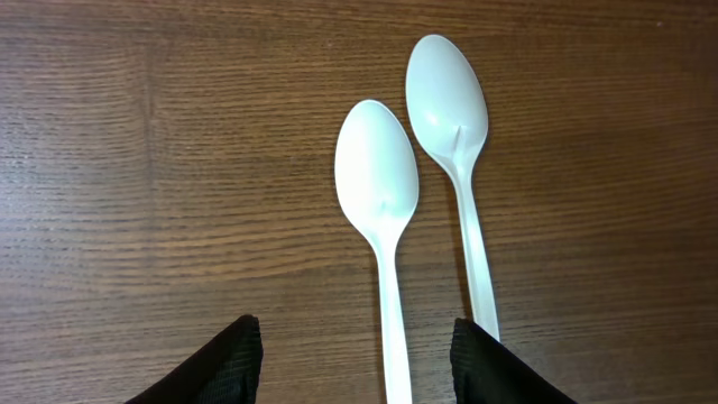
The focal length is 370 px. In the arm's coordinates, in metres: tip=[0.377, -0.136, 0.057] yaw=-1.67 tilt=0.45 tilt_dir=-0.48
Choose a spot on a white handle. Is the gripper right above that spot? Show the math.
White handle: at (475, 251)
Spot straight below the gripper: (328, 277)
Gap right in the picture ≈ 0.068 m
Gap up in the picture ≈ 0.011 m
Picture right, in the arm's axes = (cos(yaw), sin(yaw)) = (cos(-1.67), sin(-1.67)) = (-0.099, -0.995)
Picture up, in the arm's axes = (-sin(yaw), cos(yaw)) = (0.995, -0.099)
Move = gap right · picture right + gap up · picture up = 0.068 · (-0.099, -0.995) + 0.011 · (0.995, -0.099) = (0.004, -0.069) m
Goal = tip + move = (0.377, -0.136) + (0.004, -0.069) = (0.381, -0.205) m
Length of the move = √(0.004² + (-0.069)²) = 0.069 m
Lined up (within 0.02 m)? 0.069 ≥ 0.02, so no
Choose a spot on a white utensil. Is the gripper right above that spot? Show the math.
White utensil: at (444, 95)
Spot straight below the gripper: (328, 277)
Gap right in the picture ≈ 0.051 m
Gap up in the picture ≈ 0.081 m
Picture right, in the arm's axes = (cos(yaw), sin(yaw)) = (cos(-1.67), sin(-1.67)) = (-0.099, -0.995)
Picture up, in the arm's axes = (-sin(yaw), cos(yaw)) = (0.995, -0.099)
Move = gap right · picture right + gap up · picture up = 0.051 · (-0.099, -0.995) + 0.081 · (0.995, -0.099) = (0.076, -0.059) m
Goal = tip + move = (0.377, -0.136) + (0.076, -0.059) = (0.453, -0.195) m
Length of the move = √(0.076² + (-0.059)²) = 0.096 m
Lined up (within 0.02 m)? 0.096 ≥ 0.02, so no
